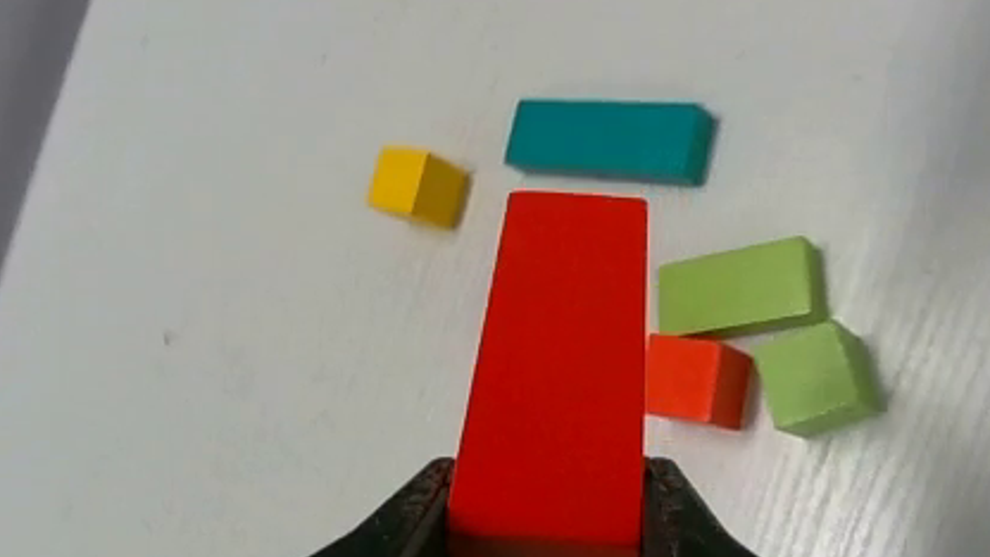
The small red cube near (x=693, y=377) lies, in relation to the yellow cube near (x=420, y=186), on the right side of it in the image.
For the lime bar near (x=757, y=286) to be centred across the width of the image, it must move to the left.
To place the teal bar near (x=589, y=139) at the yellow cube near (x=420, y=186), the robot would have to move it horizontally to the left in the image.
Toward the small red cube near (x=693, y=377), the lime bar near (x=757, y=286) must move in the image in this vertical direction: down.
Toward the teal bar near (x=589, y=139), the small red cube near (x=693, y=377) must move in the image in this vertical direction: up.
